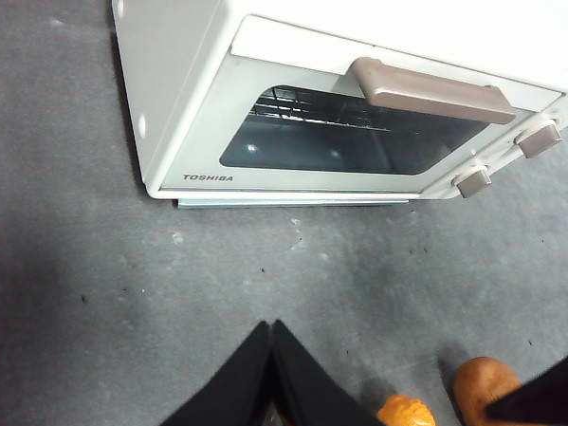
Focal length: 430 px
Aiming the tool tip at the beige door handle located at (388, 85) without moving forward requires 6.4 centimetres right and 6.1 centimetres up.
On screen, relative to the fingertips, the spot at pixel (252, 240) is higher.
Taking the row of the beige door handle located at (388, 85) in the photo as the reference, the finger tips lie below it.
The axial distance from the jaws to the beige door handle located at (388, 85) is 14.8 centimetres.
